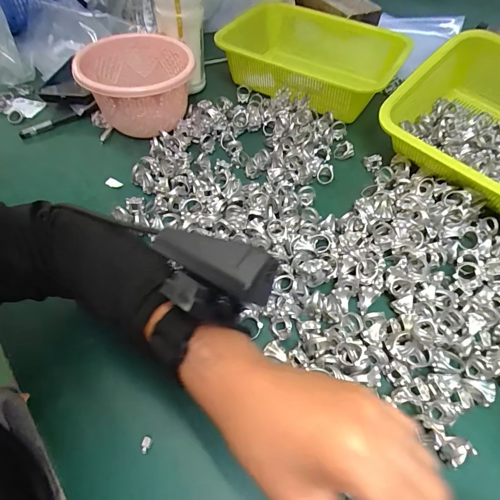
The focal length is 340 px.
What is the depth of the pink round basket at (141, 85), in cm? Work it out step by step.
Edge pixels: (71, 66), (195, 66)
Physical size ≈ 16.5 cm
Apparent size = 195 - 71 = 124 px
Distance from the camera = focal length · physical size / apparent size = 340 · 16.5 / 124 = 45.2 cm
